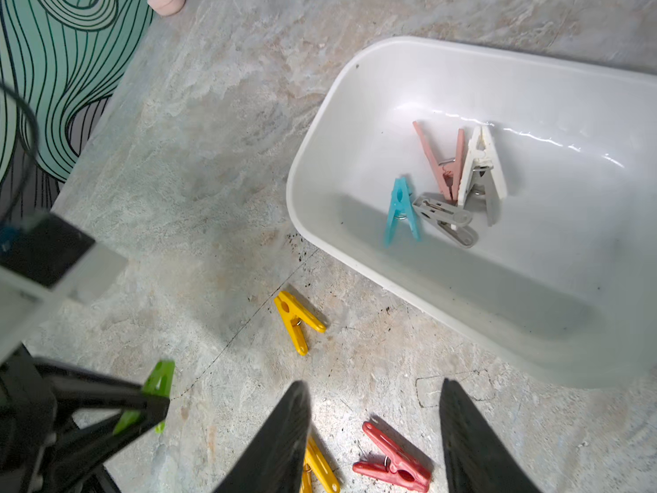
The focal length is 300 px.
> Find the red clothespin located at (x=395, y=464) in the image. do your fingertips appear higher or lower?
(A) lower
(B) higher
(B)
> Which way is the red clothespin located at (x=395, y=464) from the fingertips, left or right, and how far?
Right: 0.7 inches
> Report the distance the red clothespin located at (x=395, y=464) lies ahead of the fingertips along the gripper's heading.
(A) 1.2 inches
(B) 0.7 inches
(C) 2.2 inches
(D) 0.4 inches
(C)
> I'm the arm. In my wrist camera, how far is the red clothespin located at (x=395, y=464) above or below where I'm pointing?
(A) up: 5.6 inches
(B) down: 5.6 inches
(B)
